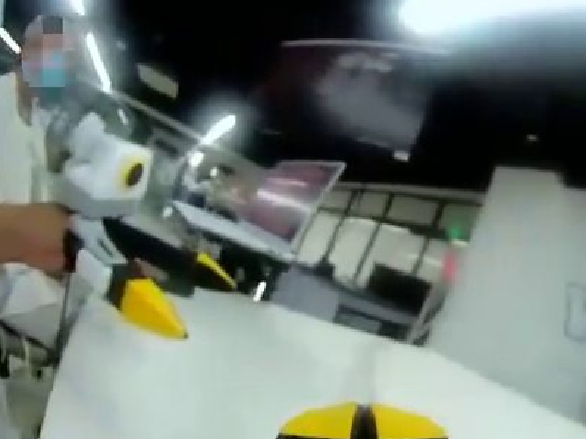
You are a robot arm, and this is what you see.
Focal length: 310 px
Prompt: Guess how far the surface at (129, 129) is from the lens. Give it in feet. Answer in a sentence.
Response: I'd estimate 13.8 feet.

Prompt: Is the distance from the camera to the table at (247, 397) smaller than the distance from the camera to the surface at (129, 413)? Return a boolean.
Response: False

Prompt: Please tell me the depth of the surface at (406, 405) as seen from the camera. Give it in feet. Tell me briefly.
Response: 1.3 feet.

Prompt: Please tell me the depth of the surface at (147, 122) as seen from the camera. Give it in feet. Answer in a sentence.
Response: I'd say 14.2 feet.

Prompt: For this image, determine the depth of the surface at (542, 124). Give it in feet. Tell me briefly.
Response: Somewhere near 6.6 feet.

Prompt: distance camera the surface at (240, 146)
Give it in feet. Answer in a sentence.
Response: The depth is 16.4 feet.

